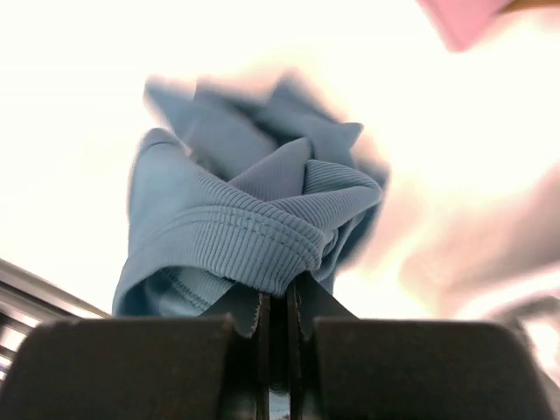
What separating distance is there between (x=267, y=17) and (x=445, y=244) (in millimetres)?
277

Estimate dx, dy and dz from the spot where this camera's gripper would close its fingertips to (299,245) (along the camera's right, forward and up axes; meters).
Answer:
(0.007, -0.030, 0.008)

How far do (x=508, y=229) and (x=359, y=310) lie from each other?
0.17m

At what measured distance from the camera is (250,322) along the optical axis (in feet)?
0.24

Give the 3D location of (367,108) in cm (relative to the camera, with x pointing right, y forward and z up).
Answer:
(8.0, 32.6, 10.1)

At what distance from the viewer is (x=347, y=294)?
336 mm

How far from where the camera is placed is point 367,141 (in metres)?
0.33

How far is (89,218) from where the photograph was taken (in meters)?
0.33

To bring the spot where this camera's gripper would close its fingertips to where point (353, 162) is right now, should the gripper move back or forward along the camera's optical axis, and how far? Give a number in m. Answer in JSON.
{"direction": "forward", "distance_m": 0.165}

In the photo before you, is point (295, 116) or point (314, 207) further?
point (295, 116)

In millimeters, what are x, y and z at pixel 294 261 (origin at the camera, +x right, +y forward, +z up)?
(4, 115, -16)

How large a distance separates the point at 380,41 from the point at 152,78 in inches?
8.60

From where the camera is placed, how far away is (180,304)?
0.14 m

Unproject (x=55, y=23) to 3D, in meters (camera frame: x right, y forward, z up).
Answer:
(-0.214, 0.319, 0.179)

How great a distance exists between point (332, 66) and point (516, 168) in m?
0.20

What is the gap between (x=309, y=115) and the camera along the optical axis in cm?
32.4

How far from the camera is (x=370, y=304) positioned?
1.104 ft

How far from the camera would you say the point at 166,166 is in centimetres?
15.6

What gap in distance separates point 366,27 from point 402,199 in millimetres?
167

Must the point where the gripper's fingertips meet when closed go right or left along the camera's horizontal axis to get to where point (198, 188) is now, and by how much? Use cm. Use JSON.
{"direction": "left", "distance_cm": 3.2}

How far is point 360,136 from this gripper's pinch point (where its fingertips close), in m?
0.21

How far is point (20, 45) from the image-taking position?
32.0cm

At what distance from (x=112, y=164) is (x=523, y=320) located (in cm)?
41.1

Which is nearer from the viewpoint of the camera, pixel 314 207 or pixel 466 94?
pixel 314 207
